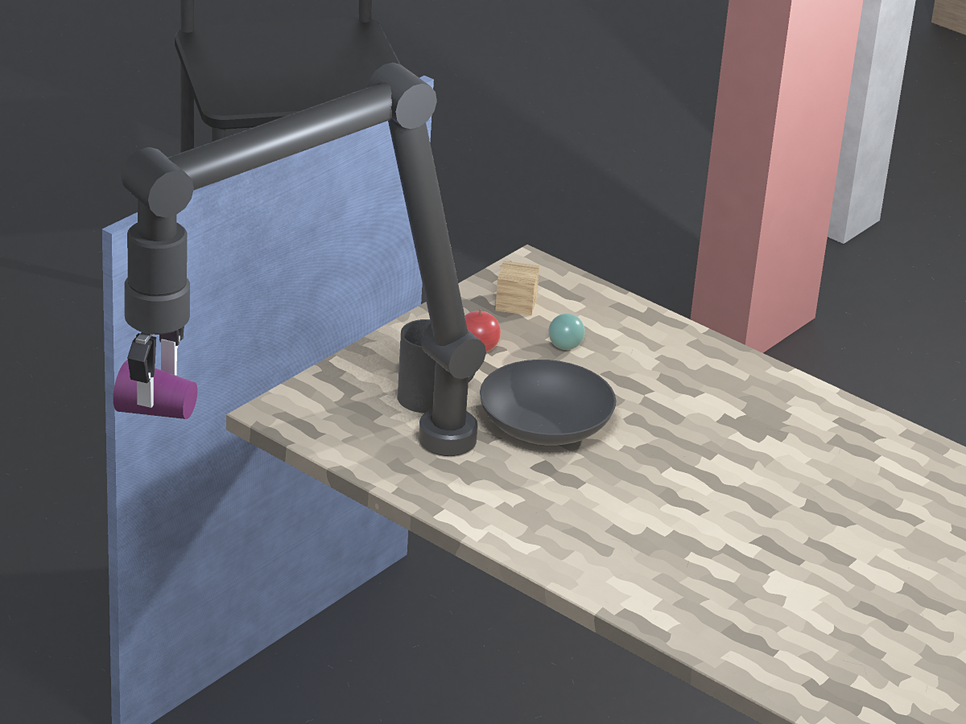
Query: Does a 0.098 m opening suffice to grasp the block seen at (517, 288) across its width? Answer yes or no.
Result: yes
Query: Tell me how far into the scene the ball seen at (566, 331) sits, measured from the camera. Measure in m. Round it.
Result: 4.0 m
